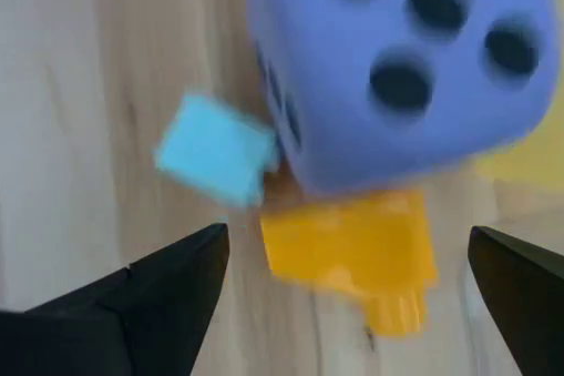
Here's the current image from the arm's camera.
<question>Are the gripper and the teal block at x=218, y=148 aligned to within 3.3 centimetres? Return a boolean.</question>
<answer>False</answer>
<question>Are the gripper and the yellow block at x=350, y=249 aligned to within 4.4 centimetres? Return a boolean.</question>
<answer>True</answer>
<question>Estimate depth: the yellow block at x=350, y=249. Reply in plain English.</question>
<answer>Estimated at 13.8 centimetres.</answer>
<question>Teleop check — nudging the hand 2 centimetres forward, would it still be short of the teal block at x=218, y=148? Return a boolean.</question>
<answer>True</answer>
